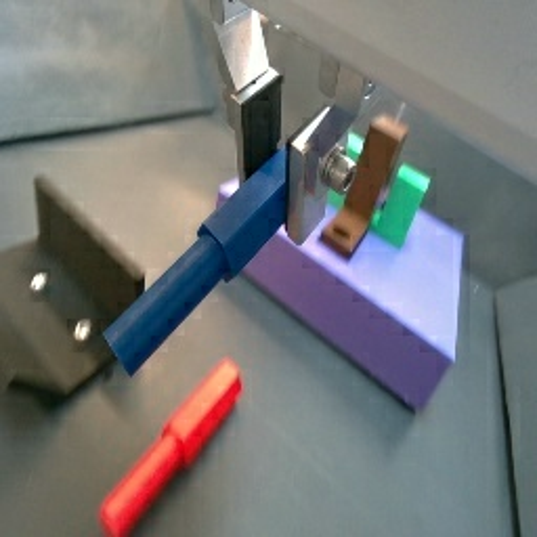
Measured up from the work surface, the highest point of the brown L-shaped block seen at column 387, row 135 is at 135 millimetres.
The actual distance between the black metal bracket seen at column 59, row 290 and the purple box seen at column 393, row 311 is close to 261 millimetres.
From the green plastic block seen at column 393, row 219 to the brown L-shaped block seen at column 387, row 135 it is 66 millimetres.
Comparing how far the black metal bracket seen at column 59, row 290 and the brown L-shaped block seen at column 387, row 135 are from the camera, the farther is the brown L-shaped block.
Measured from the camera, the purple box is 265 millimetres away.
